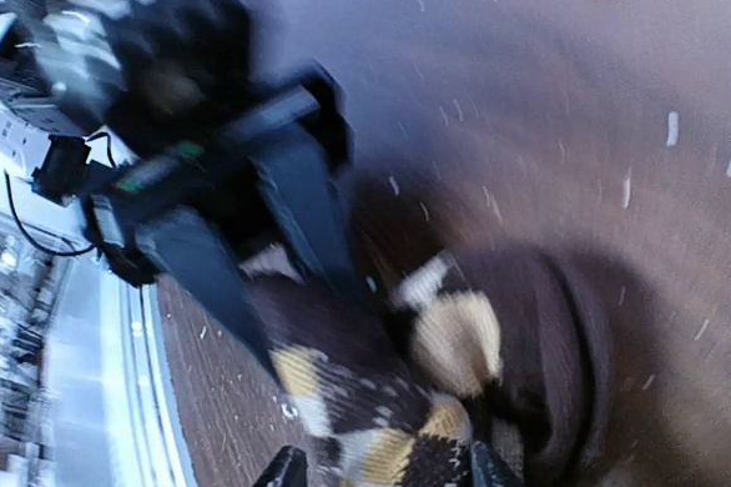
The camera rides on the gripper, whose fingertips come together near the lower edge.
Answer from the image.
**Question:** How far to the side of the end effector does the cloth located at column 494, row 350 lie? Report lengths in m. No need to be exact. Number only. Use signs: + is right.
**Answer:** +0.03

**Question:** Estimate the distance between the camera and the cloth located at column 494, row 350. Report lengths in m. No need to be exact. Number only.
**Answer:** 0.11

